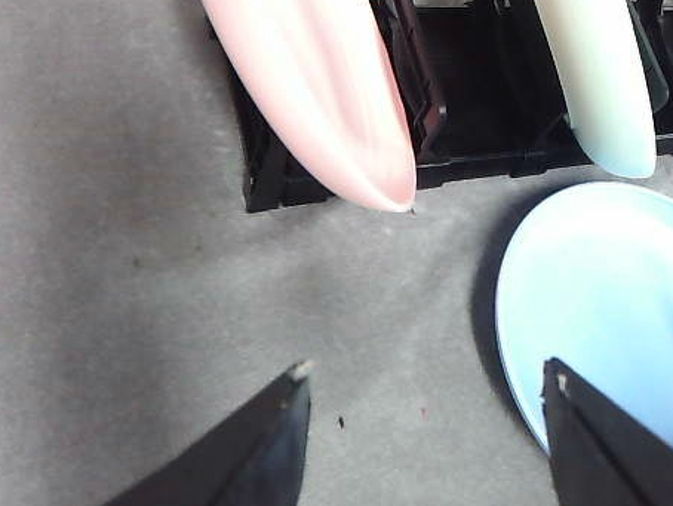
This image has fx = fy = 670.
> The rack at (461,71) sideways from the fingers: how far? Tell me briefly.
0.8 inches right to line up with the rack at (461,71).
> The pale green plate at (580,28) sideways from the fingers: how far? Tell me briefly.
2.6 inches right to line up with the pale green plate at (580,28).
> The blue plate at (654,310) sideways from the fingers: how far? Tell me briefly.
5.5 inches right to line up with the blue plate at (654,310).
